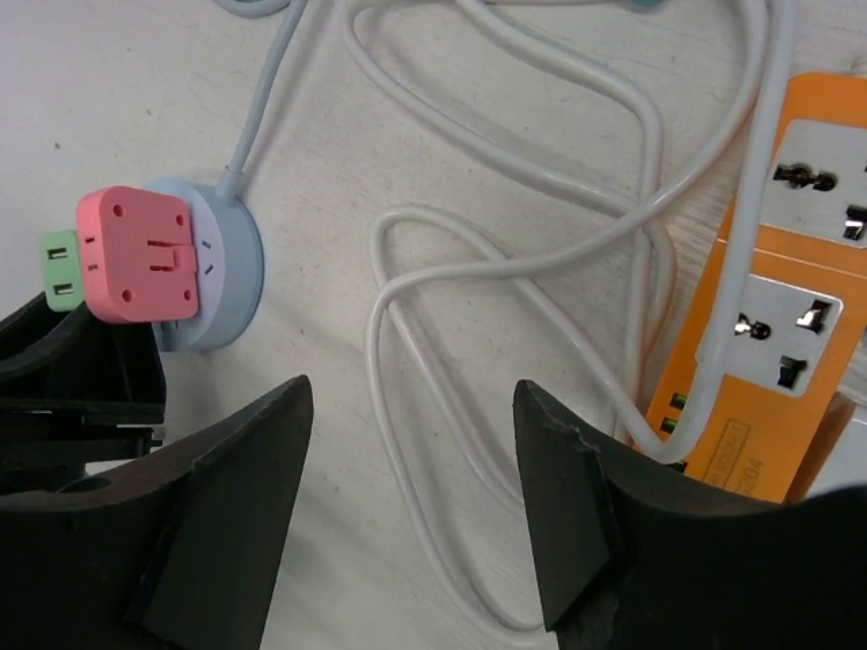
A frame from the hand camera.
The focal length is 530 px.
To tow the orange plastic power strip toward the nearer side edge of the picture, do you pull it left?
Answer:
No
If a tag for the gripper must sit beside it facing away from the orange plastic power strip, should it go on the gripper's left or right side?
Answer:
Left
